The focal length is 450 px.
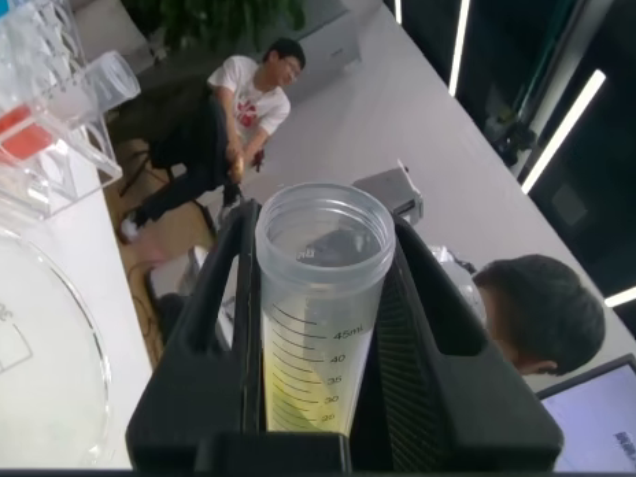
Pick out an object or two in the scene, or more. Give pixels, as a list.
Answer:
- tilted test tube (317, 331)

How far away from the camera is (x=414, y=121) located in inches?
138.91

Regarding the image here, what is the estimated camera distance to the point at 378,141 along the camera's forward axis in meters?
3.531

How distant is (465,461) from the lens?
7.4 cm

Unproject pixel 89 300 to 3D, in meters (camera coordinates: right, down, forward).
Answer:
(-0.176, 0.048, 0.328)

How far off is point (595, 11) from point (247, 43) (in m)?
2.599

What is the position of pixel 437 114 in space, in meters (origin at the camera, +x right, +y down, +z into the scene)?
(0.915, -0.954, 3.513)

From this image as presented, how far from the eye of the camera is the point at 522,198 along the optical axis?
318.8cm

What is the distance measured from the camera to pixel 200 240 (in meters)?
3.197

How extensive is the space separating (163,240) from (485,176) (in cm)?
226.6

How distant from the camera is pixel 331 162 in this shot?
140.06 inches

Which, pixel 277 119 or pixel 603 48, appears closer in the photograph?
pixel 277 119

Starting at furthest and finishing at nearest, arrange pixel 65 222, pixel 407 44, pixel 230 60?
pixel 407 44
pixel 230 60
pixel 65 222

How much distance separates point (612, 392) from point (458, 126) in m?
1.990

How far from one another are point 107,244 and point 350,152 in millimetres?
3257

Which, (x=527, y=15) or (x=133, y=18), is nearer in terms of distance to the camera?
(x=133, y=18)

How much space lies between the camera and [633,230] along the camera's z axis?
12.291ft

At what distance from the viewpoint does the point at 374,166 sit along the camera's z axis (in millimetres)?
3466
